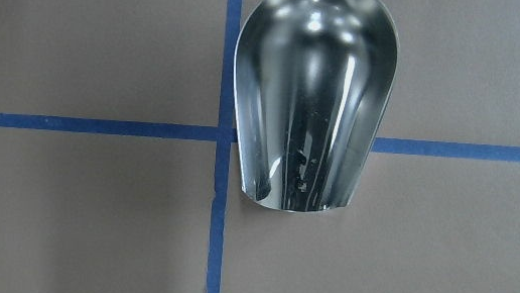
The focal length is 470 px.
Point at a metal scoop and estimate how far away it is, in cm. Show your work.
Pixel: (316, 46)
Edge pixels: (235, 65), (395, 65)
Span in pixels = 395 - 235 = 160 px
Real span: about 9.6 cm
Depth = focal length * real span / span in pixels = 470 * 9.6 / 160 = 28.2 cm
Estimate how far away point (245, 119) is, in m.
0.302
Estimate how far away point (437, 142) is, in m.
0.316
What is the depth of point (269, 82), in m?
0.294
